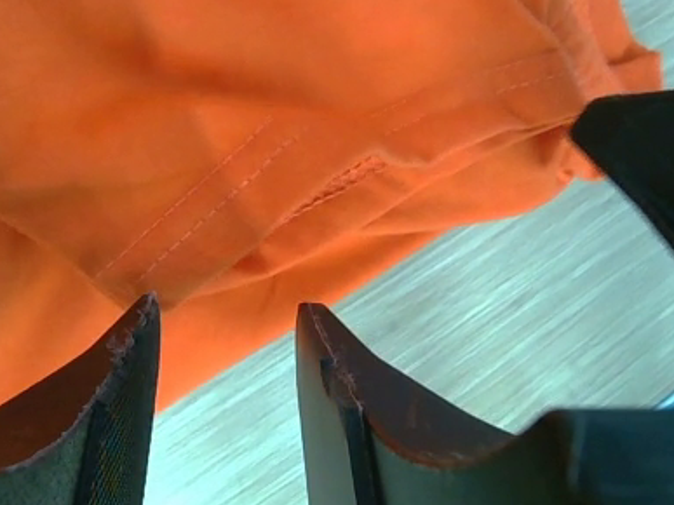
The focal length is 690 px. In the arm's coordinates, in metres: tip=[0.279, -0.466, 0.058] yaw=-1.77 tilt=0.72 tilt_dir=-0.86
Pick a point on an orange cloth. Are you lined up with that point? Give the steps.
Orange cloth: at (33, 68)
Spot straight below the gripper: (201, 292)
Gap right in the picture ≈ -0.032 m
Gap up in the picture ≈ 0.053 m
Picture right, in the arm's axes = (cos(yaw), sin(yaw)) = (cos(-1.77), sin(-1.77)) = (-0.198, -0.980)
Picture up, in the arm's axes = (-sin(yaw), cos(yaw)) = (0.980, -0.198)
Move = gap right × picture right + gap up × picture up = -0.032 × (-0.198, -0.980) + 0.053 × (0.980, -0.198) = (0.058, 0.021) m
Goal = tip + move = (0.279, -0.466) + (0.058, 0.021) = (0.337, -0.445) m
Distance to move = √(0.058² + 0.021²) = 0.062 m
Lined up (within 0.02 m)? 0.062 ≥ 0.02, so no
